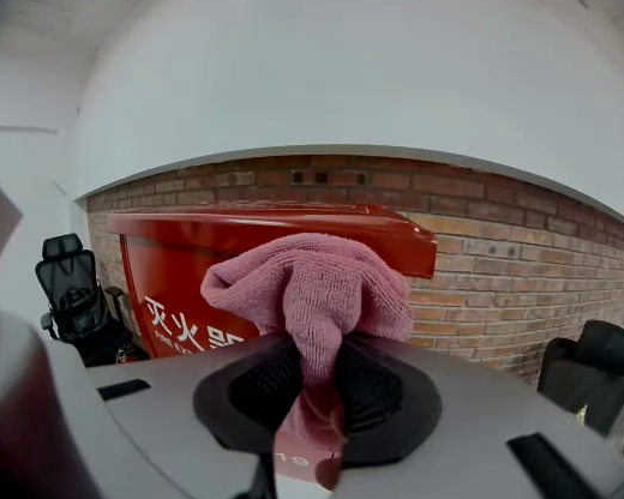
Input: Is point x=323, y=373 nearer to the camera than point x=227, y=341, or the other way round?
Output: point x=323, y=373
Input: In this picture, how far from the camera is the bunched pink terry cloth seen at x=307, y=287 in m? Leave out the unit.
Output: 0.081
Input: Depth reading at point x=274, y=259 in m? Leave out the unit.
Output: 0.087
